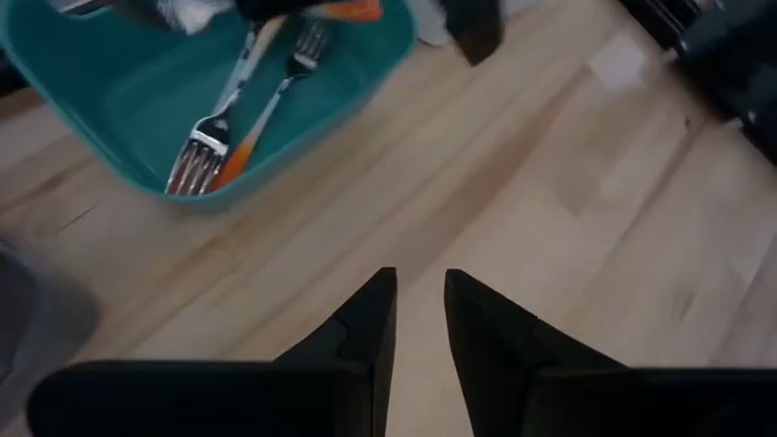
[request] Poking the teal bin at (x=130, y=78) so it moves toward the image's vertical centre line: left or right side?
A: left
B: right
[reply] A: left
[request] Is a leftward sweep from the image centre the one that risks meeting the teal bin at (x=130, y=78)?
A: yes
B: no
[reply] A: yes
